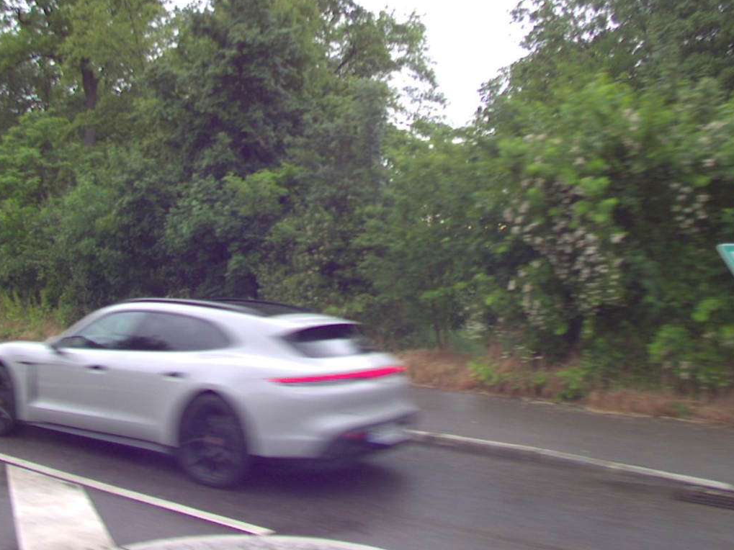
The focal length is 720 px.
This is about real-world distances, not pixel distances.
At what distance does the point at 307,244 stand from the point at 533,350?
602 centimetres

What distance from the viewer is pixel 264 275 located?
15.6m

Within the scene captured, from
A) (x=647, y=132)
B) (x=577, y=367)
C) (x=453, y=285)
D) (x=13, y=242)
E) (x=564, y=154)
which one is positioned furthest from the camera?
(x=13, y=242)

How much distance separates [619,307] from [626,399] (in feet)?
6.93

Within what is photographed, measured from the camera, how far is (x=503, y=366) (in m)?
10.6

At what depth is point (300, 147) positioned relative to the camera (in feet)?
53.7

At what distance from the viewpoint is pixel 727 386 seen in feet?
32.9

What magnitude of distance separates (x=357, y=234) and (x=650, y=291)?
18.4 ft

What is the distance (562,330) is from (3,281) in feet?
57.3

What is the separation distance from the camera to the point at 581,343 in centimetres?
1117

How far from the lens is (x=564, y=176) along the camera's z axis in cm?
993

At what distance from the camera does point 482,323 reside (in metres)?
11.8

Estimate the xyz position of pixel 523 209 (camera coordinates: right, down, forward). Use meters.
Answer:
(2.07, -0.87, 10.17)

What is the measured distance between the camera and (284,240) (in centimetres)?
1626

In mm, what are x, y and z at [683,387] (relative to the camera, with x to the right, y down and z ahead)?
(4075, 1430, 10168)

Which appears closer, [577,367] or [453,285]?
[577,367]

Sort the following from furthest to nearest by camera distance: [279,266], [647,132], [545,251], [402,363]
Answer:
[279,266], [545,251], [647,132], [402,363]

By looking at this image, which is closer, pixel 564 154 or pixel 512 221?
pixel 564 154

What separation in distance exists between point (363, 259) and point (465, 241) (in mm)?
3710

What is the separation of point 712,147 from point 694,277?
1659 millimetres

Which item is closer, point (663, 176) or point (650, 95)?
point (663, 176)

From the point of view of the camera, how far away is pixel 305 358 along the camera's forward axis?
5262 millimetres

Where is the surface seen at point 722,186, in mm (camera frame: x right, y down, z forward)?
(4535, -1126, 10136)
